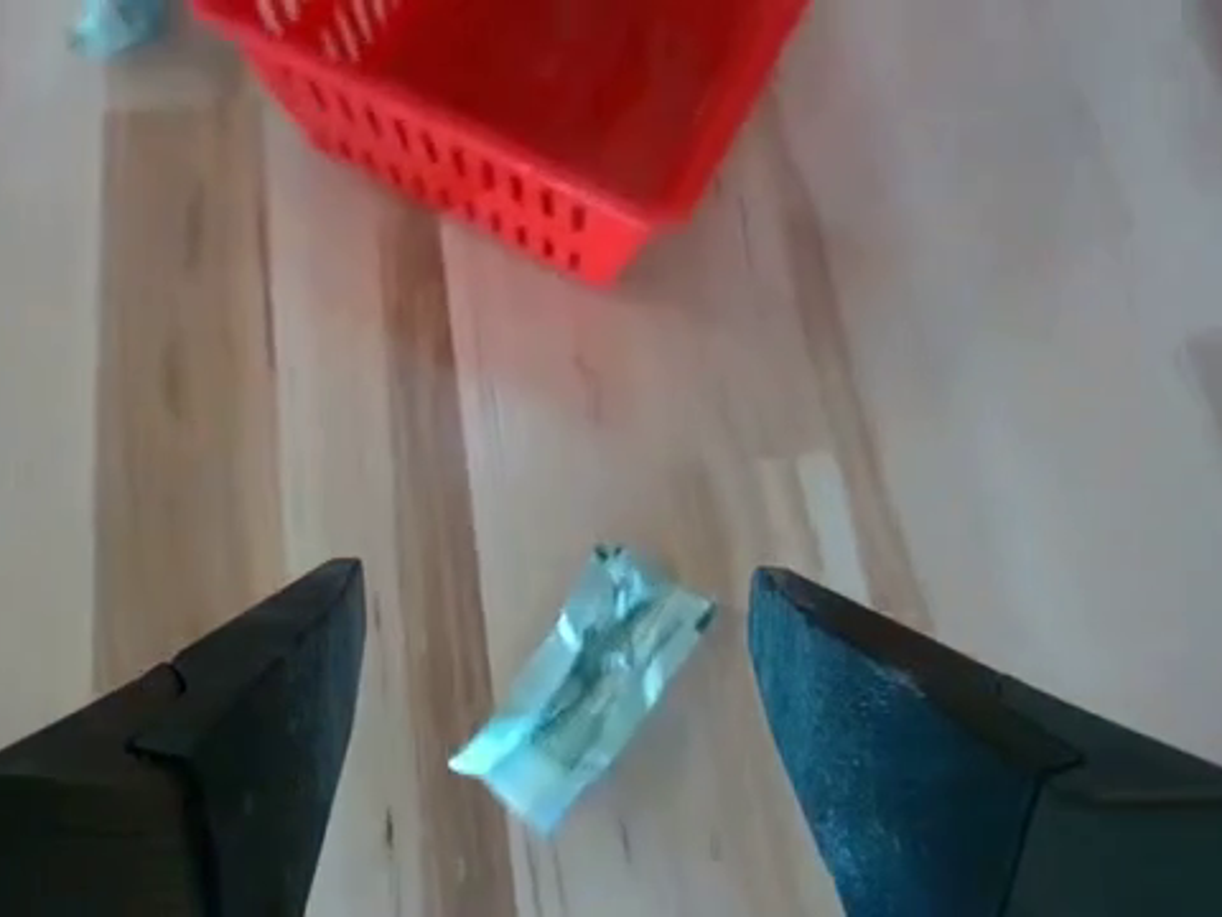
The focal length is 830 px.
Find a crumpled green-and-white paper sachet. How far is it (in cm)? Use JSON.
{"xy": [584, 686], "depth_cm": 17.9}
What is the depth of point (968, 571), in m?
0.191
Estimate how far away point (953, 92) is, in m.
0.230
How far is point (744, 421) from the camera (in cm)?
20.1
